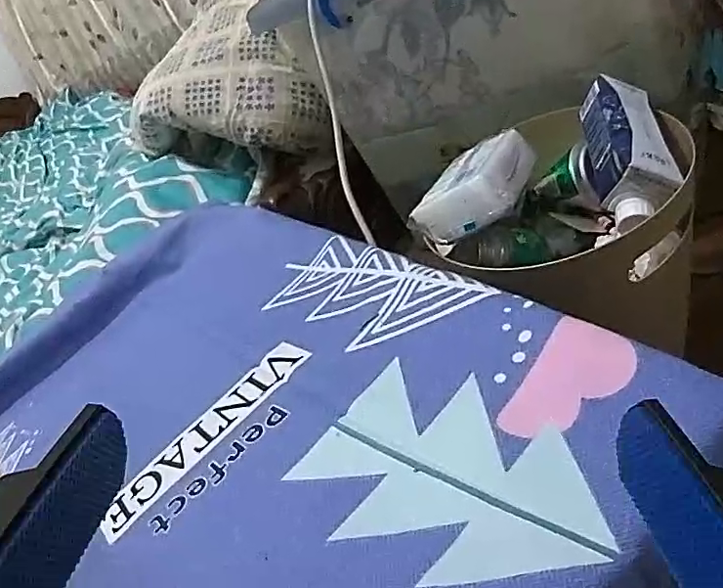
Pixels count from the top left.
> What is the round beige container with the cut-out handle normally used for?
It is normally used for collecting rubbish.
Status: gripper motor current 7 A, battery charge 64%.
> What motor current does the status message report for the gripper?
The status message reports a gripper motor current of 7 A.
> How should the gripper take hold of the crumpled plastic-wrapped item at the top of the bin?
It should grasp the item gently by its sides and lift it straight up to avoid disturbing the other contents.
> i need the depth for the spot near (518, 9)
47.6 cm
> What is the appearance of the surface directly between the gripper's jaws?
It is a purple surface decorated with pale leaf or tree shapes, a pink shape and printed lettering.
